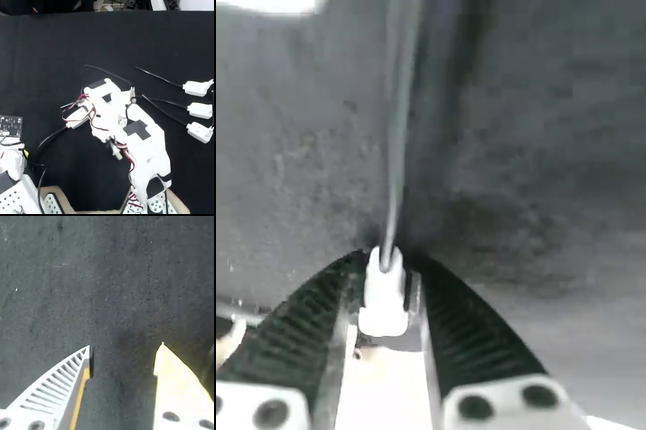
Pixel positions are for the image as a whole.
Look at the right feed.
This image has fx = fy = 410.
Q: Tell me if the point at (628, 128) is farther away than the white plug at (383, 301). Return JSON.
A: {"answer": false}
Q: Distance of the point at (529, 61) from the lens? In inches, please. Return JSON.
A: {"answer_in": 2.4}
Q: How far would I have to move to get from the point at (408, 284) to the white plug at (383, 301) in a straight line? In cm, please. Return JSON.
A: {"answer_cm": 1.0}
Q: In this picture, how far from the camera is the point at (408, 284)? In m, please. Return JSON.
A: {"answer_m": 0.126}
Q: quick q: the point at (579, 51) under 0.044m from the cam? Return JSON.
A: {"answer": false}
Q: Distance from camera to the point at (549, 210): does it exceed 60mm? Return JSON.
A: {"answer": true}
